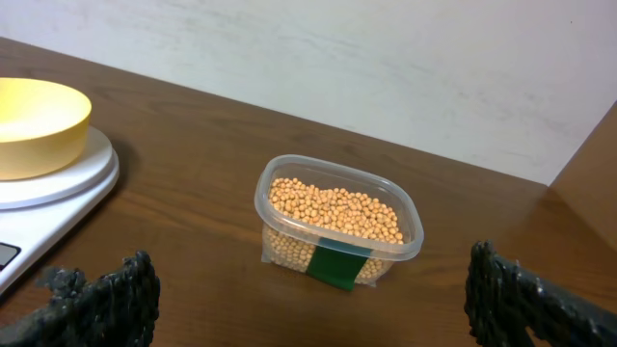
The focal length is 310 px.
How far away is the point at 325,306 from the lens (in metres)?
0.278

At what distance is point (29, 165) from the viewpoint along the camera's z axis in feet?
0.807

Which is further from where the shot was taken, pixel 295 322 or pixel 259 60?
pixel 259 60

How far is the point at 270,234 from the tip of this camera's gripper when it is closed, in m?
0.190

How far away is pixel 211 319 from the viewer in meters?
0.245

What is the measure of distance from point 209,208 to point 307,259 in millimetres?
128

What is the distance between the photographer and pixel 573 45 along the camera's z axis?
0.537 metres

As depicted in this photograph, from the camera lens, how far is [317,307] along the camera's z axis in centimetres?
27.6

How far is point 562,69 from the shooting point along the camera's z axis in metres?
0.559

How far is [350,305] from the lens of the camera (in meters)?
0.287

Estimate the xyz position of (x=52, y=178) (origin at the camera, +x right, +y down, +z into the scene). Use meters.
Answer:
(-0.220, 0.006, 0.269)

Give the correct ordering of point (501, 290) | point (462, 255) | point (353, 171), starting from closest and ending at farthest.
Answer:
point (501, 290), point (353, 171), point (462, 255)

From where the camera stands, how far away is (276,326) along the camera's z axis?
0.830ft

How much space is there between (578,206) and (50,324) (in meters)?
0.811

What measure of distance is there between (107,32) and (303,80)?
353 mm

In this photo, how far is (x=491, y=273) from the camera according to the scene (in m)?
0.079

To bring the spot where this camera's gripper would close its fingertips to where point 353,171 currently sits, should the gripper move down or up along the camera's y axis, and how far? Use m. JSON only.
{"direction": "up", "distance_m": 0.036}

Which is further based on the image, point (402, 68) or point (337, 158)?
point (402, 68)

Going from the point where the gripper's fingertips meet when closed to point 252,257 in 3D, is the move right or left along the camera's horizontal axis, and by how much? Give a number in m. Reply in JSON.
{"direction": "left", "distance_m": 0.052}

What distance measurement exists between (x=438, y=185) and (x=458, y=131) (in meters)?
0.165

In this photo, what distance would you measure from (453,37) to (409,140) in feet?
0.667

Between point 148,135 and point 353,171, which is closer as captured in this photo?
point 353,171

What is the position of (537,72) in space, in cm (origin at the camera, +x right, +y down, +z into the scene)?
(42.2, -18.0, 56.3)

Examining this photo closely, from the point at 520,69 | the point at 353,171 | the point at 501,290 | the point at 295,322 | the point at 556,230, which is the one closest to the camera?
the point at 501,290

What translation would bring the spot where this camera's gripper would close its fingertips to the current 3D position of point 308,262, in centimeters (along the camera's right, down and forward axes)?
(0.3, 4.9, 19.5)

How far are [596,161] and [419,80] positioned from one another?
386 millimetres

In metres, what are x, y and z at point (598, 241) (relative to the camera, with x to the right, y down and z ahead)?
(0.493, 0.117, 0.522)
